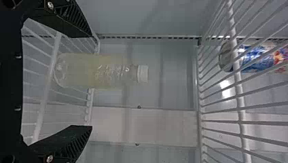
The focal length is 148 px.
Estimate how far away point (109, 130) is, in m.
0.366
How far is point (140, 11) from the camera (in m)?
0.306
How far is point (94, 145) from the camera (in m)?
0.367
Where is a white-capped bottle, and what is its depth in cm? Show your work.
Pixel: (102, 71)
Endpoints: (100, 87), (102, 54)
Size in the image = √((102 - 100)² + (87 - 54)²) = 33 px
Physical size ≈ 5.4 cm
Depth = focal length × physical size / size in the image = 148 × 5.4 / 33 = 24.2 cm
